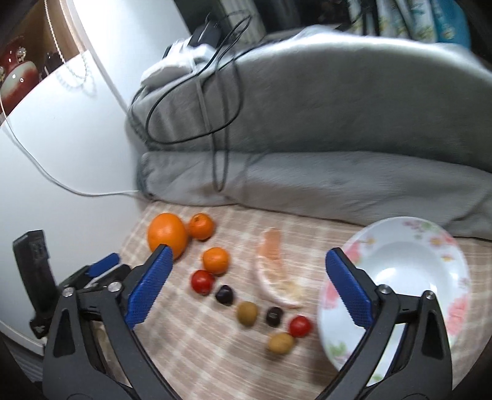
What's the z-distance of the smaller mandarin located at x=216, y=260 from the camera? Give it in cm. Tell me briefly. Answer: Roughly 21.7 centimetres from the viewpoint.
check: width of the smaller mandarin located at x=216, y=260 < 2 centimetres? Answer: No
Work out how far the peeled segment located at x=274, y=271 is from the camera's viewpoint. Give it in cm. Tell me briefly. Answer: The depth is 19.4 centimetres.
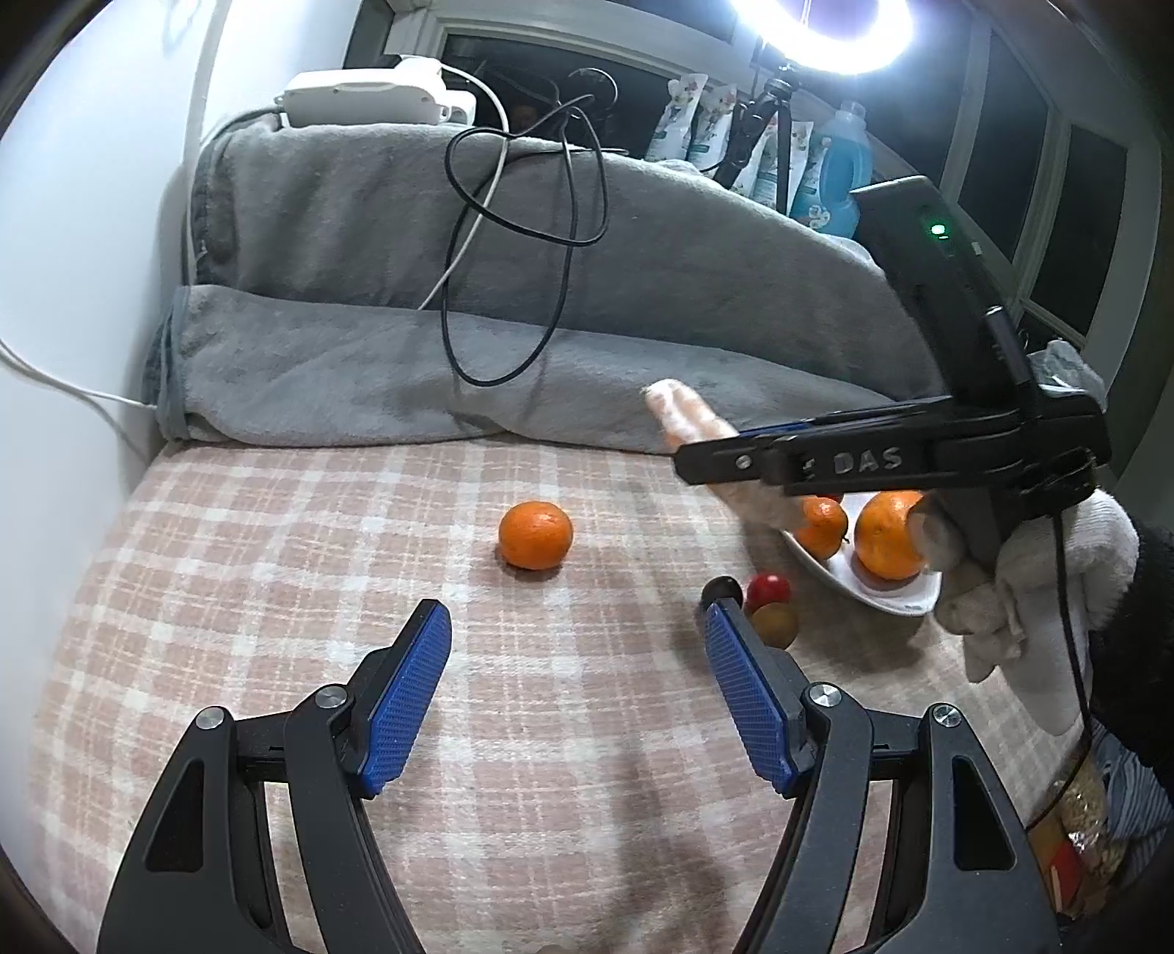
What's the z-distance of the loose mandarin located at x=536, y=534 from the camera? Give it in cm. Tell me briefly. Answer: Roughly 20.9 centimetres from the viewpoint.
check: width of the loose mandarin located at x=536, y=534 < 2 centimetres? Answer: No
Work out how far the grey blanket roll located at x=412, y=382 is from the camera's viewpoint. Give it in cm. Tell me briefly. Answer: The depth is 26.2 centimetres.
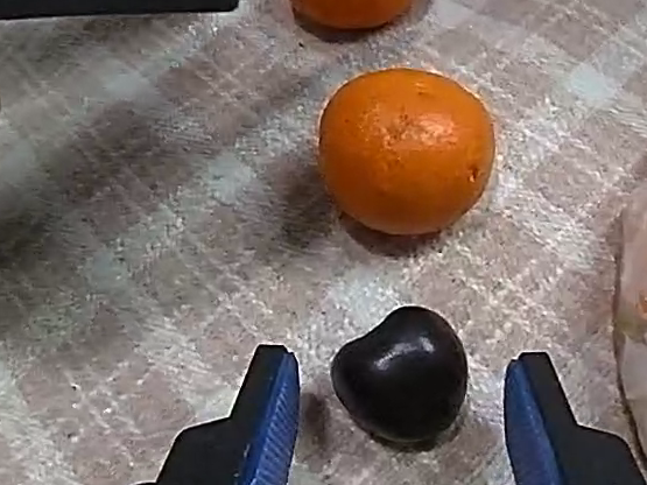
What's the z-distance of the dark cherry located at x=401, y=374 from the camera? Give it in cm. Tell me briefly. Answer: Roughly 12.2 centimetres from the viewpoint.
check: width of the dark cherry located at x=401, y=374 < 1.1 centimetres? Answer: No
